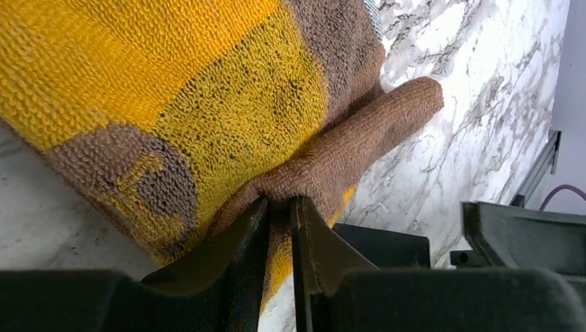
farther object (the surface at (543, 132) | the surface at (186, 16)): surface at (543, 132)
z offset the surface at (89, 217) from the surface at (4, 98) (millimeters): 36
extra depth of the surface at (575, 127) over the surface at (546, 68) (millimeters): 133
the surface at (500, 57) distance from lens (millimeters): 363
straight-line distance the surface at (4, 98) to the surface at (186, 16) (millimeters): 45
